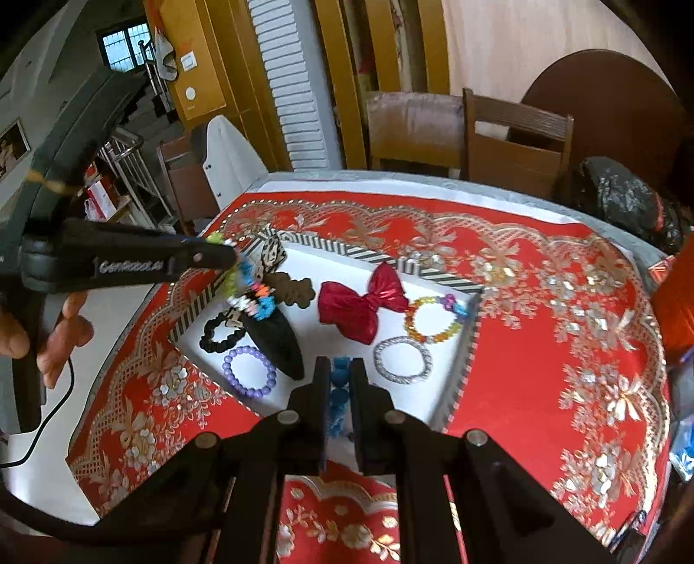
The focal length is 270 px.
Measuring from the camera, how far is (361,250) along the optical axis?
33.4 cm

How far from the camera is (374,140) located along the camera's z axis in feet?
2.809

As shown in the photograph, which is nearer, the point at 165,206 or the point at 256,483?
the point at 256,483

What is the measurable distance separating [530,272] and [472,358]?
20.3cm

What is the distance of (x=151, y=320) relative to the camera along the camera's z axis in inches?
14.60

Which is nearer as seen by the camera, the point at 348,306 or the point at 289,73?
the point at 348,306

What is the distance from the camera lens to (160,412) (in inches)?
10.48

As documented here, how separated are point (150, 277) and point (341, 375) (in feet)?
0.333

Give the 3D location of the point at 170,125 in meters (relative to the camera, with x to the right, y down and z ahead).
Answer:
(-2.111, -2.193, 2.380)

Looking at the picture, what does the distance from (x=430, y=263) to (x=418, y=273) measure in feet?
0.177

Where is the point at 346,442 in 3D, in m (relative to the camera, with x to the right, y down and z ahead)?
(0.010, 0.137, 0.223)

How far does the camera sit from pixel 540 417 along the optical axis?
194 millimetres

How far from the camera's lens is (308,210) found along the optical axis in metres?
0.482

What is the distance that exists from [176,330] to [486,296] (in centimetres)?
40.7

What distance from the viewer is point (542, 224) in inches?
14.50

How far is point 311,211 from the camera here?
479 mm

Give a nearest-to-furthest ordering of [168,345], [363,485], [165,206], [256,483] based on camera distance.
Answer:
[256,483], [363,485], [168,345], [165,206]
